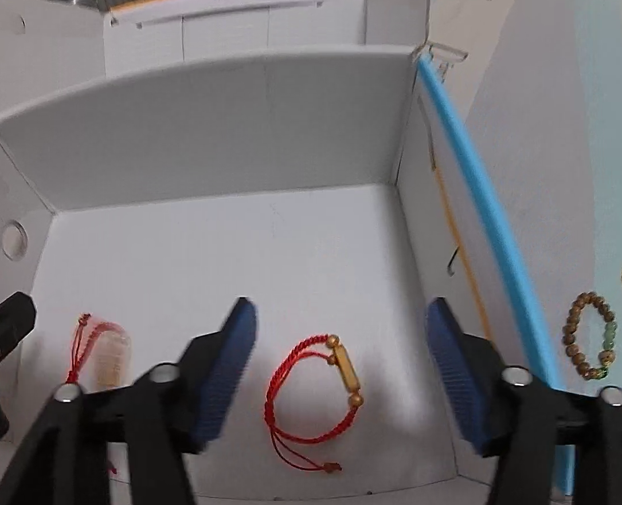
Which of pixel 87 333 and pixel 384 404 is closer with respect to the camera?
pixel 384 404

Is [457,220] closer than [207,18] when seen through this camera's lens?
Yes

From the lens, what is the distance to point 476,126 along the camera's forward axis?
31.2 centimetres

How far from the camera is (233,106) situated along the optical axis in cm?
20.5

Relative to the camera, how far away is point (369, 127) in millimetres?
224

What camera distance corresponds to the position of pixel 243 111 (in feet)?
0.686

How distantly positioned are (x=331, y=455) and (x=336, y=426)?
0.061 ft

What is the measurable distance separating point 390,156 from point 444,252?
0.339ft

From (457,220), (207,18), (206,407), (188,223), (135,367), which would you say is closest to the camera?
(206,407)

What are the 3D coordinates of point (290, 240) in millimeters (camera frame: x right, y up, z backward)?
(-15, 9, -254)

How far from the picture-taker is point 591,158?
0.923 ft

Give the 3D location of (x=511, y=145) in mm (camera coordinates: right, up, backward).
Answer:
(196, 103, -296)

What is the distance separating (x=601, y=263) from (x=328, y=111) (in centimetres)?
25.1

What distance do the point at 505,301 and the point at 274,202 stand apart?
19.6 centimetres

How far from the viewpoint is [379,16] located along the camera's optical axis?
284 mm

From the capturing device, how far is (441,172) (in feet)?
0.534

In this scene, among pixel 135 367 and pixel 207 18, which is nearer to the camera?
pixel 135 367

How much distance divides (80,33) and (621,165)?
2.136 feet

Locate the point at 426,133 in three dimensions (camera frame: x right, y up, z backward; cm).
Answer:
(6.3, 6.5, -17.9)

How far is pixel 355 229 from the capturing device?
255 millimetres

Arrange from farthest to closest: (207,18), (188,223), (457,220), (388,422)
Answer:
1. (207,18)
2. (188,223)
3. (388,422)
4. (457,220)

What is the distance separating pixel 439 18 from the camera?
1.538 ft

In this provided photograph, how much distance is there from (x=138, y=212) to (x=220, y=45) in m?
0.233
